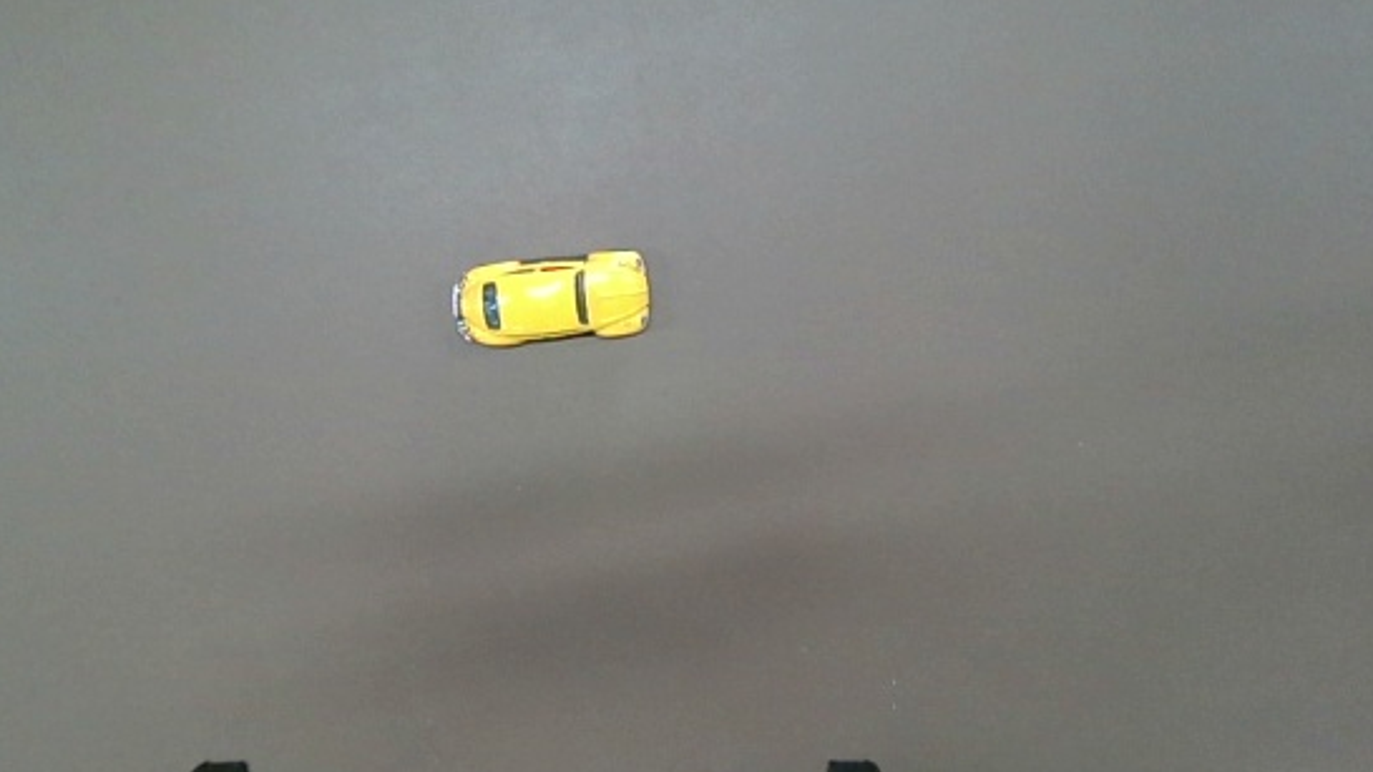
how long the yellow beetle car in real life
111mm.
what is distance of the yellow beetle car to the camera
534mm.
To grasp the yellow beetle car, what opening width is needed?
45mm.
